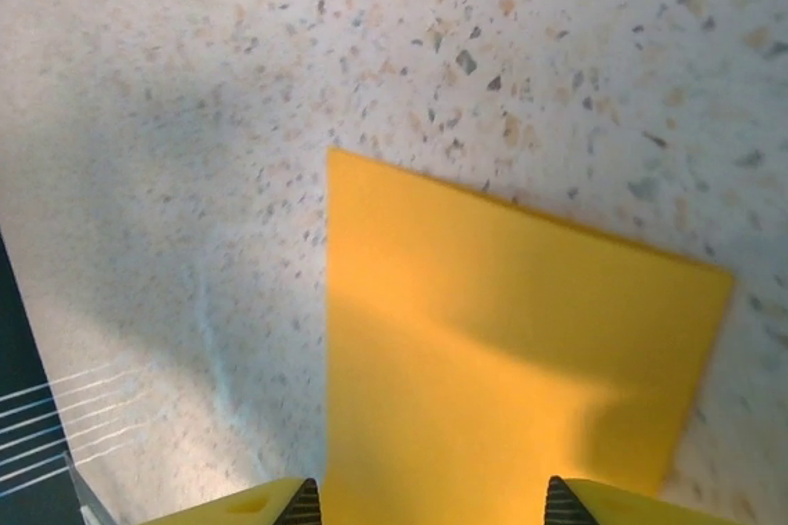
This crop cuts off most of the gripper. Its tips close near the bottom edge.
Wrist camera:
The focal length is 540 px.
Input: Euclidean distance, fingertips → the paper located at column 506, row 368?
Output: 0.03 metres.
